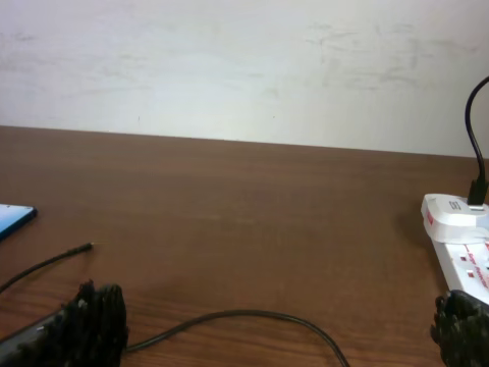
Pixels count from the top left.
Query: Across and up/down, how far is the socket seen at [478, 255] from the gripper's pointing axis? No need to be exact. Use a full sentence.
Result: The alignment correction needed for the socket seen at [478, 255] in the gripper frame is 19 cm to the right and 13 cm down.
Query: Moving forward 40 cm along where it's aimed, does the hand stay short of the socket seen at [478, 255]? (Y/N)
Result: N
